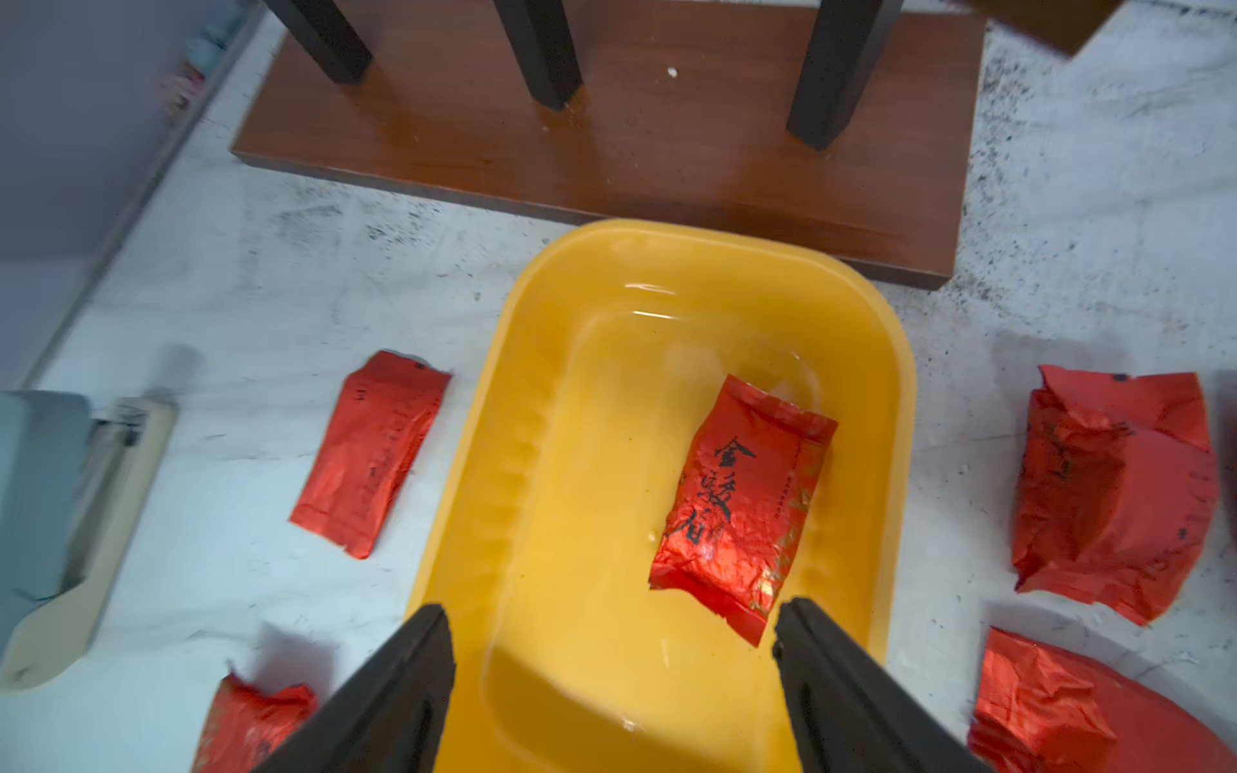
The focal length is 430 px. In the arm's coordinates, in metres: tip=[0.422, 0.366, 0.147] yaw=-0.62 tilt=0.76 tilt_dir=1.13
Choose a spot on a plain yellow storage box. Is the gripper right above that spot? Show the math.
Plain yellow storage box: pixel (603, 677)
Going straight down, the gripper lands at: (652, 568)
Offset right in the image ≈ -0.026 m
Offset up in the image ≈ -0.048 m
Image right, in the arm's axes = (cos(yaw), sin(yaw)) = (cos(-0.62), sin(-0.62)) = (0.814, -0.581)
Image up, in the arm's axes = (-sin(yaw), cos(yaw)) = (0.581, 0.814)
Move = offset right * image right + offset up * image up = -0.026 * (0.814, -0.581) + (-0.048) * (0.581, 0.814) = (-0.049, -0.024) m
Goal = tip + move = (0.422, 0.366) + (-0.049, -0.024) = (0.373, 0.342) m
Length of the move = sqrt((-0.049)^2 + (-0.024)^2) = 0.055 m
Lined up (within 0.02 m)? 0.055 >= 0.02, so no
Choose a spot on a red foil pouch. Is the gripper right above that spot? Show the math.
Red foil pouch: pixel (1118, 489)
Going straight down, the gripper lands at: (652, 568)
Offset right in the image ≈ 0.179 m
Offset up in the image ≈ 0.032 m
Image right, in the arm's axes = (cos(yaw), sin(yaw)) = (cos(-0.62), sin(-0.62)) = (0.814, -0.581)
Image up, in the arm's axes = (-sin(yaw), cos(yaw)) = (0.581, 0.814)
Move = offset right * image right + offset up * image up = 0.179 * (0.814, -0.581) + 0.032 * (0.581, 0.814) = (0.164, -0.078) m
Goal = tip + move = (0.422, 0.366) + (0.164, -0.078) = (0.586, 0.288) m
Length of the move = sqrt(0.164^2 + (-0.078)^2) = 0.182 m
Lined up (within 0.02 m)? 0.182 >= 0.02, so no
